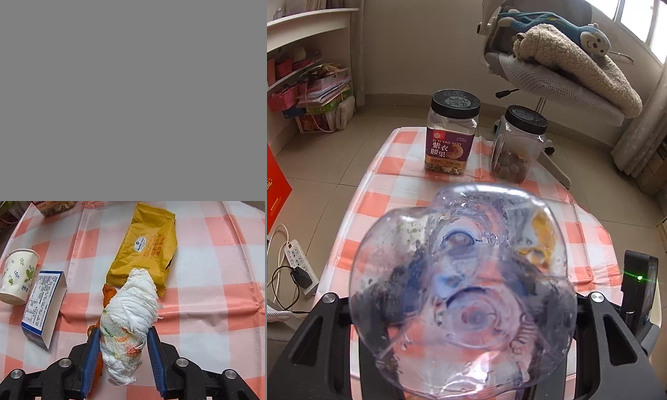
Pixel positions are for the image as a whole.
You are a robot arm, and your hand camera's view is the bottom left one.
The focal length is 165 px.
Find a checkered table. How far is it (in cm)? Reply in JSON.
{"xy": [231, 266], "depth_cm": 17.4}
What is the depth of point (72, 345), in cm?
19.6
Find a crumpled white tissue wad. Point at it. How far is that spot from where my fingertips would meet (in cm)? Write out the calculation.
Where the fingertips would meet: at (126, 336), depth ≈ 12.9 cm
Crumpled white tissue wad: at (128, 319), depth ≈ 11.1 cm
Forward = object depth - fingertip depth = 11.1 - 12.9 = -1.8 cm
Right of the fingertips ≈ 0.1 cm
Down from the fingertips ≈ -1.7 cm
Straight-line distance = √(forward² + right² + down²) = √((-1.8)² + 0.1² + (-1.7)²) = 2.5 cm
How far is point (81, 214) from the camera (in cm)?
28.8
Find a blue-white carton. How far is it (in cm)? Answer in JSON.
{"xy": [44, 303], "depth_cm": 20.3}
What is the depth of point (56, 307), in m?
0.209
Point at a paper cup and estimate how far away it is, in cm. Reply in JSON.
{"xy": [18, 277], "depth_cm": 21.9}
